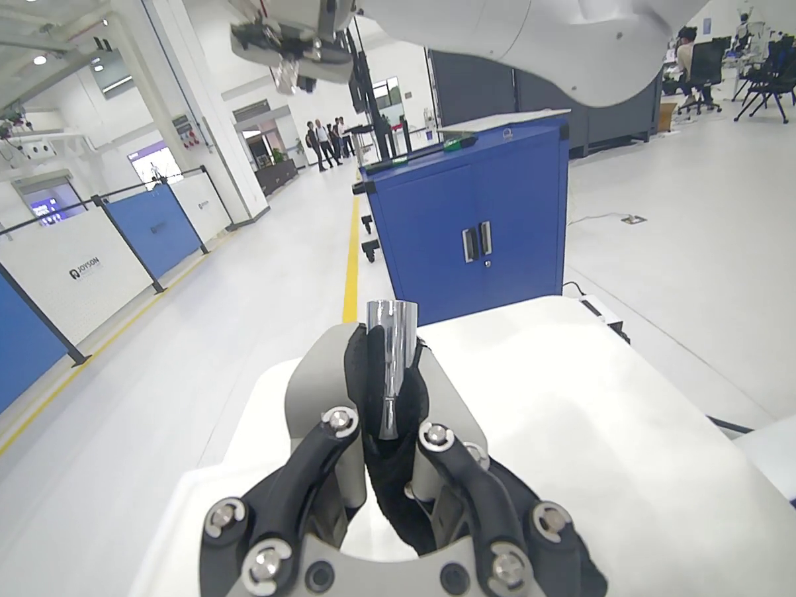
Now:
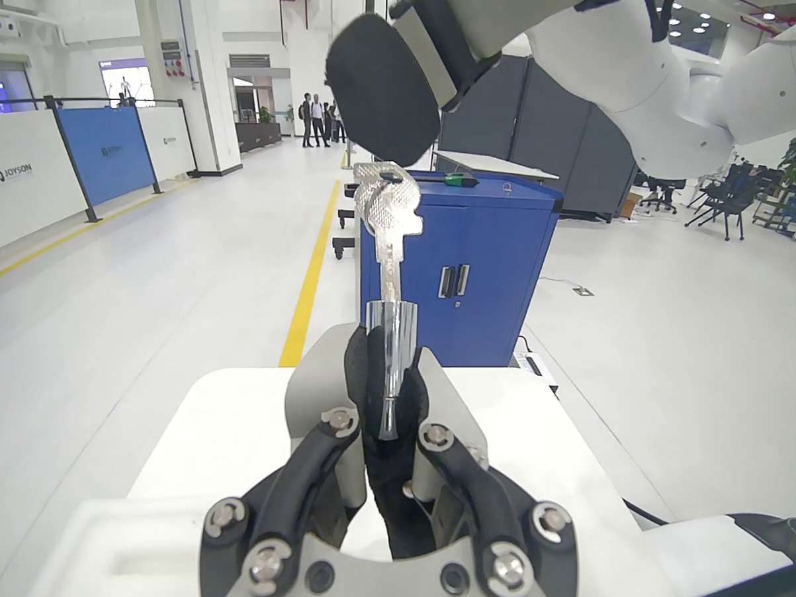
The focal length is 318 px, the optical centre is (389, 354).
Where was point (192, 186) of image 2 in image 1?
[233, 238]
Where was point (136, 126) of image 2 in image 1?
[173, 200]
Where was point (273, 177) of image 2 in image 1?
[298, 208]
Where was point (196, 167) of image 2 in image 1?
[231, 220]
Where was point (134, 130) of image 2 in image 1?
[172, 204]
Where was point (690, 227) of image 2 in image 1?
[740, 120]
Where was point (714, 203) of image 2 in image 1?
[760, 88]
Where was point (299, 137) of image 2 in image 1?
[313, 165]
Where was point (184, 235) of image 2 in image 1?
[235, 281]
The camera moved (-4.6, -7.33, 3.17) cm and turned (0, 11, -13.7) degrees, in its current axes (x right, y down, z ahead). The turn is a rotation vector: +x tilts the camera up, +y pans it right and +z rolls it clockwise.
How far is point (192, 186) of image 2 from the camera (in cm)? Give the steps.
In image 1: (233, 238)
Lens distortion: small
With the camera's turn undone = (233, 238) rotated by (0, -11, 13.7) degrees = (187, 179)
Parallax in y = 179 − 186 = -7 px, too small to triangulate
Depth ≈ 456.9 cm
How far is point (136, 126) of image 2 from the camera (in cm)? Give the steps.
In image 1: (173, 200)
Lens distortion: too large to triangulate
Depth ≈ 352.8 cm
